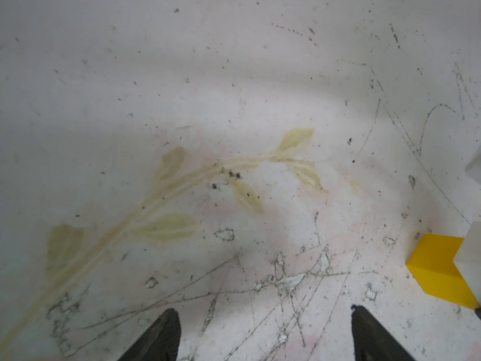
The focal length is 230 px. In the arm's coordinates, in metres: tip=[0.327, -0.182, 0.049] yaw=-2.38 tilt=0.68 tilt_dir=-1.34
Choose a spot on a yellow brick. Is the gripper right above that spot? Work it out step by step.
Yellow brick: pixel (431, 265)
Spot straight below the gripper: (243, 296)
Offset right in the image ≈ 0.129 m
Offset up in the image ≈ 0.009 m
Image right, in the arm's axes = (cos(yaw), sin(yaw)) = (cos(-2.38), sin(-2.38)) = (-0.724, -0.690)
Image up, in the arm's axes = (-sin(yaw), cos(yaw)) = (0.690, -0.724)
Move = offset right * image right + offset up * image up = 0.129 * (-0.724, -0.690) + 0.009 * (0.690, -0.724) = (-0.087, -0.096) m
Goal = tip + move = (0.327, -0.182) + (-0.087, -0.096) = (0.240, -0.278) m
Distance to move = sqrt((-0.087)^2 + (-0.096)^2) = 0.130 m
Lined up (within 0.02 m)? 0.130 >= 0.02, so no
